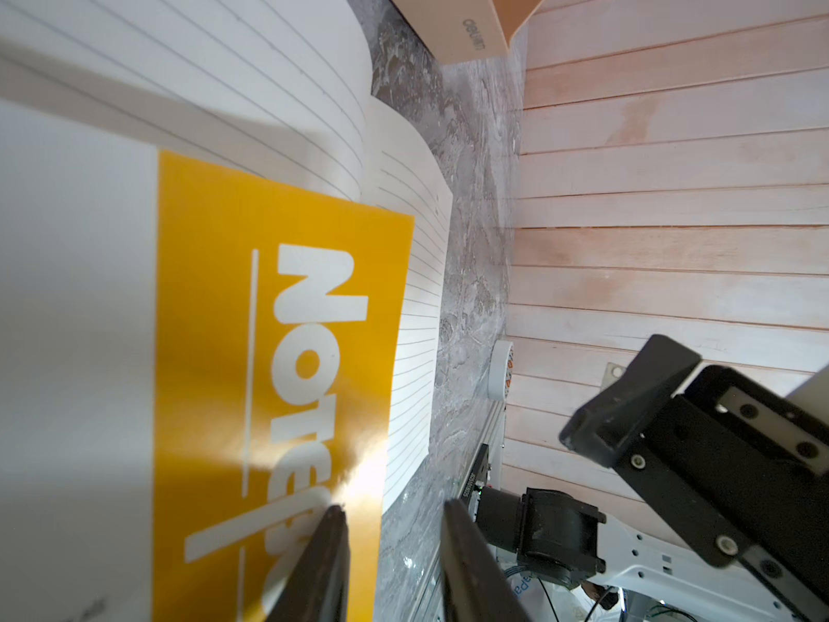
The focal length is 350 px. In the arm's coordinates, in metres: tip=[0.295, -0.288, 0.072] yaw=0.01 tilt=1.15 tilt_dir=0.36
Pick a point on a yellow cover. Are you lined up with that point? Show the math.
Yellow cover: pixel (282, 264)
Going straight down, the gripper lands at: (254, 466)
Offset right in the image ≈ -0.026 m, ignoring height (the point only appears right of the landing spot because of the viewpoint)
Offset up in the image ≈ 0.063 m
Image right, in the arm's axes = (cos(yaw), sin(yaw)) = (cos(0.01), sin(0.01)) = (1.000, 0.010)
Image up, in the arm's axes = (-sin(yaw), cos(yaw)) = (-0.010, 1.000)
Move = offset right · image right + offset up · image up = -0.026 · (1.000, 0.010) + 0.063 · (-0.010, 1.000) = (-0.027, 0.063) m
New position = tip + move = (0.295, -0.288) + (-0.027, 0.063) = (0.268, -0.225) m
Distance to move = √((-0.027)² + 0.063²) = 0.069 m
Lined up (within 0.02 m)? 0.069 ≥ 0.02, so no
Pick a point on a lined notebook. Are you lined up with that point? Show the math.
Lined notebook: pixel (237, 83)
Going straight down, the gripper lands at: (254, 466)
Offset right in the image ≈ -0.004 m
Offset up in the image ≈ 0.110 m
Image right, in the arm's axes = (cos(yaw), sin(yaw)) = (cos(0.01), sin(0.01)) = (1.000, 0.010)
Image up, in the arm's axes = (-sin(yaw), cos(yaw)) = (-0.010, 1.000)
Move = offset right · image right + offset up · image up = -0.004 · (1.000, 0.010) + 0.110 · (-0.010, 1.000) = (-0.005, 0.110) m
New position = tip + move = (0.295, -0.288) + (-0.005, 0.110) = (0.290, -0.178) m
Distance to move = √((-0.005)² + 0.110²) = 0.110 m
Lined up (within 0.02 m)? 0.110 ≥ 0.02, so no
